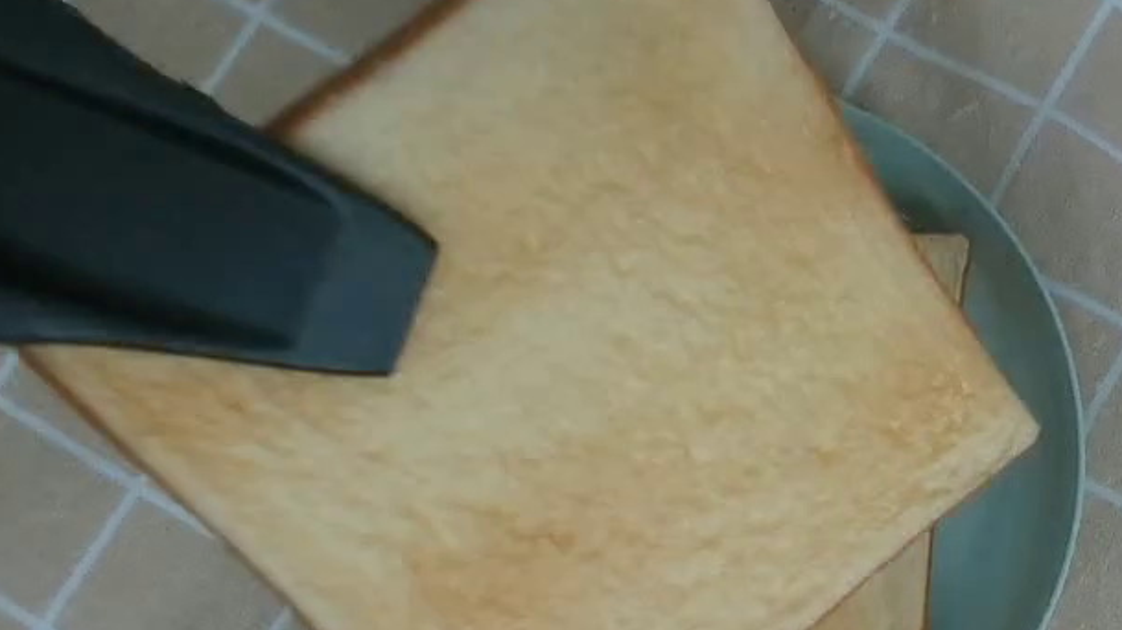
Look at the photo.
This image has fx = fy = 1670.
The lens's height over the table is 16 inches.
